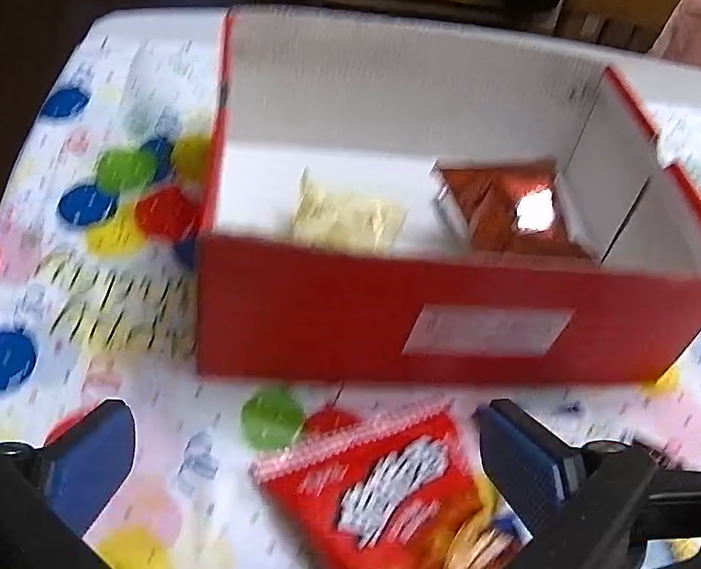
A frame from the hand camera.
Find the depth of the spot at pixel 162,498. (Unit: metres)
0.298 metres.
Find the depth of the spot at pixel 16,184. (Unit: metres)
0.417 metres.
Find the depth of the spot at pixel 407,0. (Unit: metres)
2.081 metres.
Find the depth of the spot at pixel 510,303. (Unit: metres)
0.310 metres.
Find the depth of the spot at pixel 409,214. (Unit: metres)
0.463 metres.
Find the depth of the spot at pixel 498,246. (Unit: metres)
0.380 metres.
